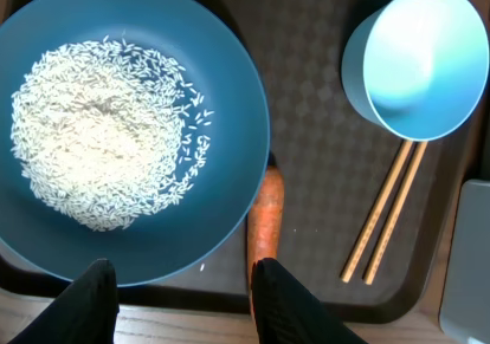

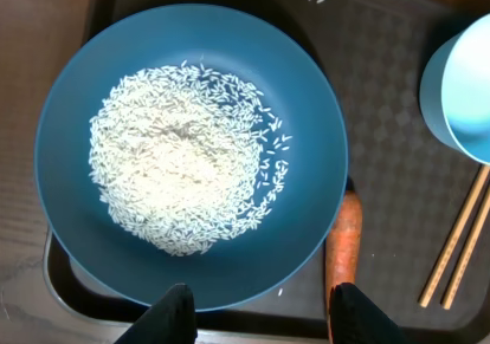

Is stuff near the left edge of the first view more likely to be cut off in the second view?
no

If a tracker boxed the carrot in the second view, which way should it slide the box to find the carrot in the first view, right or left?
left

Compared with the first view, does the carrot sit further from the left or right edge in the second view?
left

